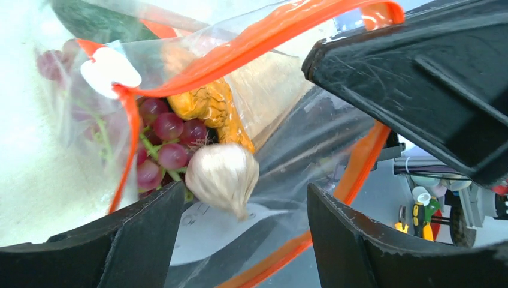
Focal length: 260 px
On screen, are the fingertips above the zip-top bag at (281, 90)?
No.
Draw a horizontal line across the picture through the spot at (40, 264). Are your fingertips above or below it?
The fingertips appear above the spot at (40, 264) in the picture.
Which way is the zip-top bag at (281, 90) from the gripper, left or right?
For the zip-top bag at (281, 90), it's right.
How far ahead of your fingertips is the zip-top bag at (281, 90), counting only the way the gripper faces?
Roughly 10.4in.
